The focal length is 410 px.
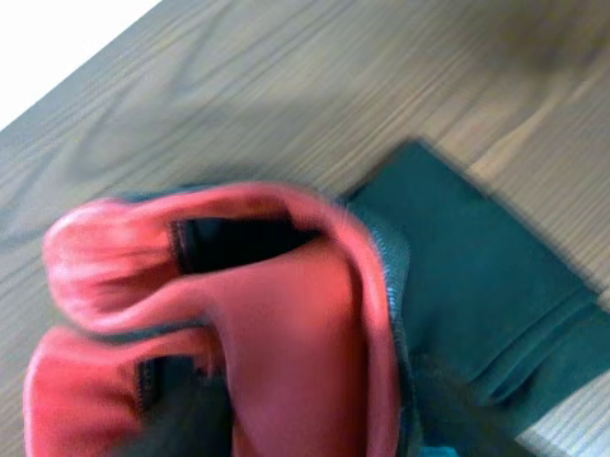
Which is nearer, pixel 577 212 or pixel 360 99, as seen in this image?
pixel 577 212

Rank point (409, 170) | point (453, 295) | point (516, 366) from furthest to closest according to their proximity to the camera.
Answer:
point (409, 170) → point (453, 295) → point (516, 366)

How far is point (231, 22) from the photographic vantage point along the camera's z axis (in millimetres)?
373

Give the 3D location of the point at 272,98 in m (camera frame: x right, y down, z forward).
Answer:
(-0.026, -0.104, 0.333)

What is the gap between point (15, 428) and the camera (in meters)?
0.287

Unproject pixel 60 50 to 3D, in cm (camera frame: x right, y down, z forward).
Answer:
(-21.9, -16.0, 38.0)

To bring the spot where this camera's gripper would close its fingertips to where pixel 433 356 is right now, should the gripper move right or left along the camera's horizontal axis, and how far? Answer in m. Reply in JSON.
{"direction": "right", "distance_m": 0.071}

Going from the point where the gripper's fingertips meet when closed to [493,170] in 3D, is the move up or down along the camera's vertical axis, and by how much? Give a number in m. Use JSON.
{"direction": "up", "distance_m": 0.073}

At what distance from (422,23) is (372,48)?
0.045 metres

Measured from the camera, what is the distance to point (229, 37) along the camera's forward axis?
36.7cm

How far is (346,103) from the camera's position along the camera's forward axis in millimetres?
316

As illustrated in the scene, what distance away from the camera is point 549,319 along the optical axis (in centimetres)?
22.7

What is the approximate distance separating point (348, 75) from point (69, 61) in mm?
263

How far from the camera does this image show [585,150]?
0.260 meters

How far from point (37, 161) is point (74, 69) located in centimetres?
9.8

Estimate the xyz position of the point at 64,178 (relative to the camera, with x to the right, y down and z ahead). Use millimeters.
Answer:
(-201, -42, 354)

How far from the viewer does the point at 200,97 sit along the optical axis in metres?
0.351

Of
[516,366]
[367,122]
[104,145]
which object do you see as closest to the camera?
[516,366]

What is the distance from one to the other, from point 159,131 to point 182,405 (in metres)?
0.314

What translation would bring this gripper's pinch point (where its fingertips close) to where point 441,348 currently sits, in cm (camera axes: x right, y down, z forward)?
(7.6, 3.7, 14.2)

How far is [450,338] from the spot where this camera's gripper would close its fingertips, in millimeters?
167

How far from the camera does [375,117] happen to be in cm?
30.5

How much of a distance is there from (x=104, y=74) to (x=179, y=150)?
0.412 ft

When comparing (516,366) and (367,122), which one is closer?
(516,366)

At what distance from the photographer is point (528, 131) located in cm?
27.4

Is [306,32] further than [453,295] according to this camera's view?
Yes

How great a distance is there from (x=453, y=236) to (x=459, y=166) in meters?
0.052
